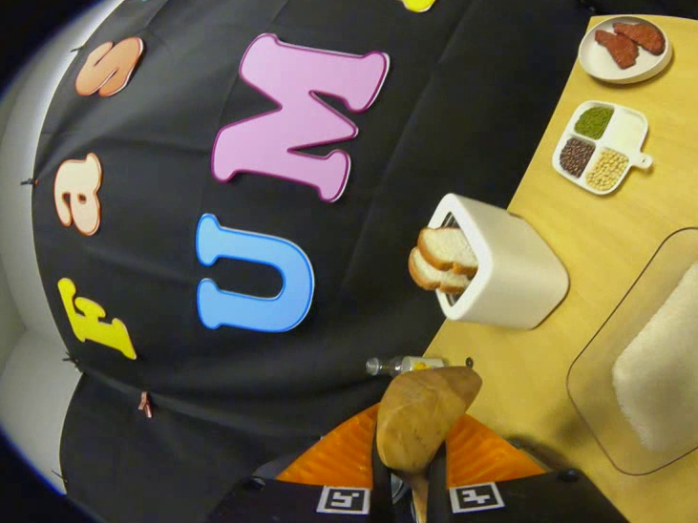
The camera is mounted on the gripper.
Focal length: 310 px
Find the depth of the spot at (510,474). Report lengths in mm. Maybe 60 millimeters.
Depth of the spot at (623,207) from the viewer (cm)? Depth: 27.4 centimeters.
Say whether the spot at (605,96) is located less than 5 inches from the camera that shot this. No.
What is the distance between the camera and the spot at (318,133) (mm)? Roughly 549 millimeters from the viewpoint.
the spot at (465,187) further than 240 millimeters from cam Yes.
